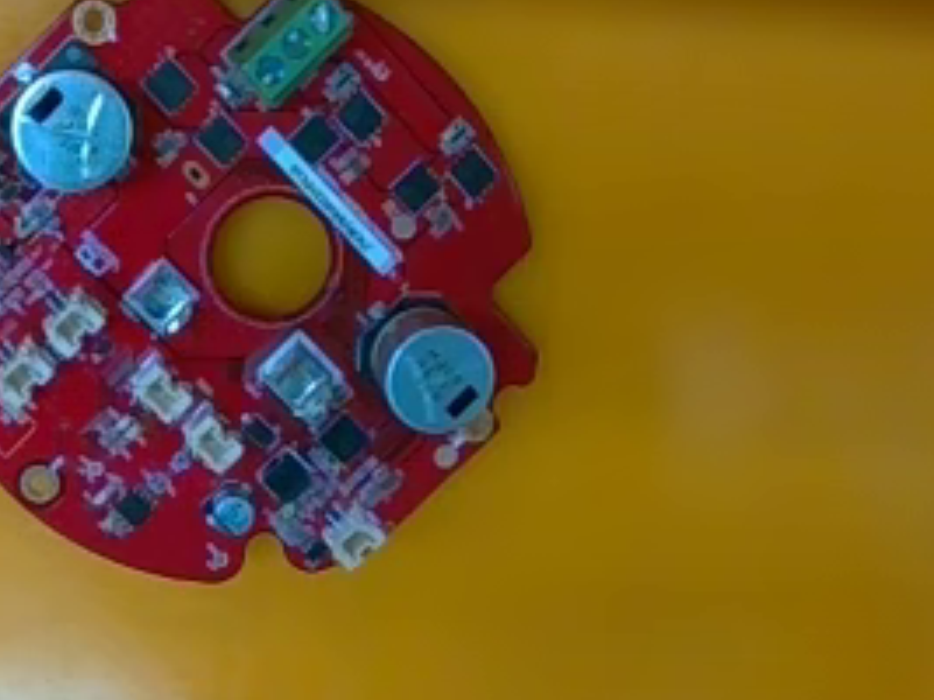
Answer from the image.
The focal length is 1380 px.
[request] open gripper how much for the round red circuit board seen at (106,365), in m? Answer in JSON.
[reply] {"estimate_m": 0.091}
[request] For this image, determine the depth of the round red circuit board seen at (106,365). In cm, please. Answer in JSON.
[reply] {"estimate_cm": 21.0}
